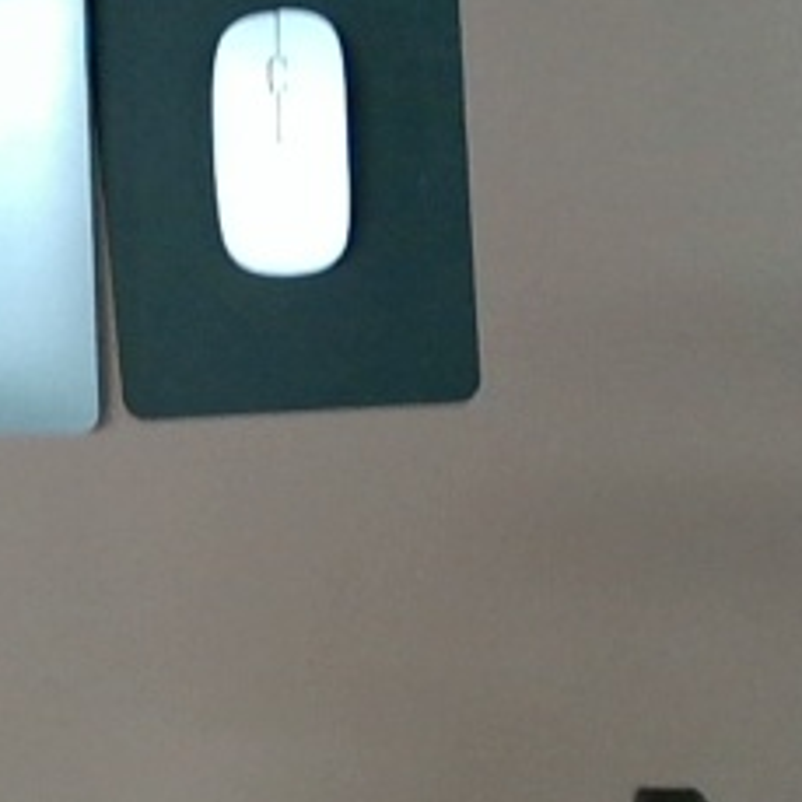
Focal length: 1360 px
(1) Can you estimate how wide the mouse actually is in m?
Solution: Around 0.060 meters
(2) Report the longest visible dimension of the mouse. (Unit: m)
Solution: Around 0.118 meters
